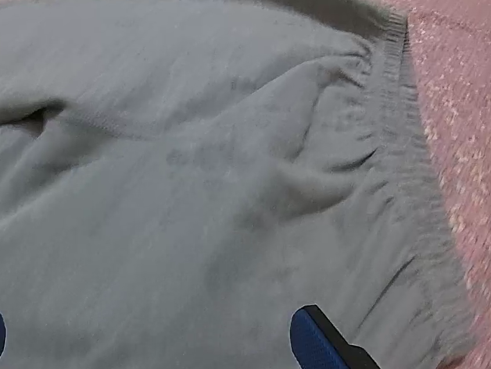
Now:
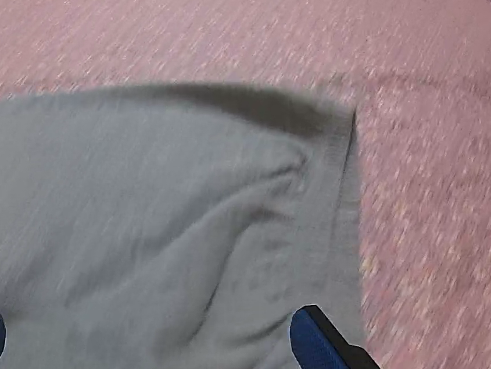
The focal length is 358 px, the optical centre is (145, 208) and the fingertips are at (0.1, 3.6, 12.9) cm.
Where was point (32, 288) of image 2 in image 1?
[130, 111]
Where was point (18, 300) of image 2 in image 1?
[116, 120]
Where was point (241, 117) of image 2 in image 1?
[310, 16]
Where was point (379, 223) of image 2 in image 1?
[433, 106]
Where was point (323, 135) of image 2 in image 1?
[381, 36]
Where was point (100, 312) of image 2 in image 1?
[205, 131]
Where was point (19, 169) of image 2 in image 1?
[106, 34]
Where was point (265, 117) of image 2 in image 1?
[331, 19]
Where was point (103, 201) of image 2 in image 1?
[197, 54]
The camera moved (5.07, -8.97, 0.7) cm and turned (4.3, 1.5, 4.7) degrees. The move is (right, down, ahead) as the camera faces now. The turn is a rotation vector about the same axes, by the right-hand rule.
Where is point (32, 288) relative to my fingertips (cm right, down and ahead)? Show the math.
Match in image 1: (130, 111)
Lens distortion: small
Corrected for the turn = (130, 111) rotated by (-4.3, -1.5, -4.7) degrees = (114, 141)
Parallax in y = 141 − 288 = -147 px
Pixels from centre = 141 − 208 = -67 px
Depth = (focal length × move down − pixels from centre × move ahead) ÷ parallax = (358 × (-8.97) − (-67) × 0.7) ÷ (-147) = (-3211.26 − (-46.9)) ÷ (-147) = -3164.36 ÷ (-147) = 21.5 cm
Right of the camera ≈ -7.2 cm
Down from the camera ≈ 5.1 cm
From the fingertips = (right, down, depth) − fingertips = (-7.2, 5.1, 21.5) − (0.1, 3.6, 12.9) = (-7.3, 1.5, 8.6) cm
Is that point where the fingertips would close? no
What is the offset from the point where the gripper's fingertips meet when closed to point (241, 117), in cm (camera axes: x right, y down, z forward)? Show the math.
Match in image 1: (310, 16)
Lens distortion: too large to triangulate
Depth ≈ 26.5 cm
Right of the camera ≈ 7.4 cm
Down from the camera ≈ -7.0 cm
From the fingertips = (right, down, depth) − fingertips = (7.4, -7.0, 26.5) − (0.1, 3.6, 12.9) = (7.3, -10.6, 13.6) cm
Is that point where the fingertips would close? no
